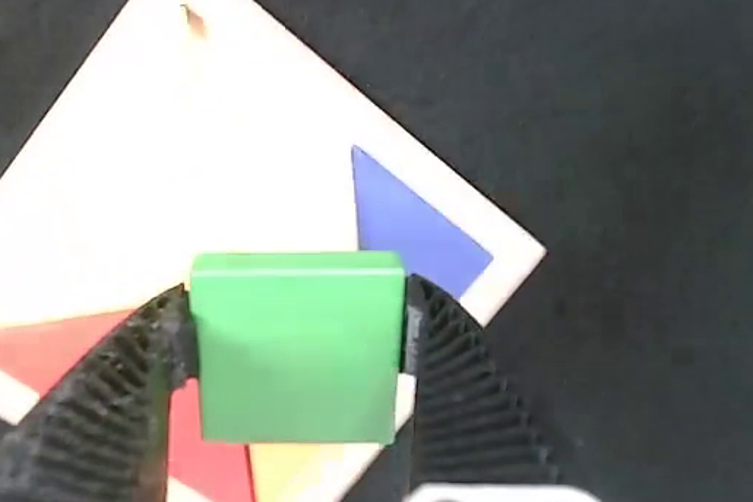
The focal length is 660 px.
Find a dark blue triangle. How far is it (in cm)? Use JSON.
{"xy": [411, 218], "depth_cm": 17.4}
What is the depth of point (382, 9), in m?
0.165
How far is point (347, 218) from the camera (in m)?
0.172
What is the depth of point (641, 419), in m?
0.202
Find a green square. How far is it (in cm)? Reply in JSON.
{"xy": [297, 351], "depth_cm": 12.8}
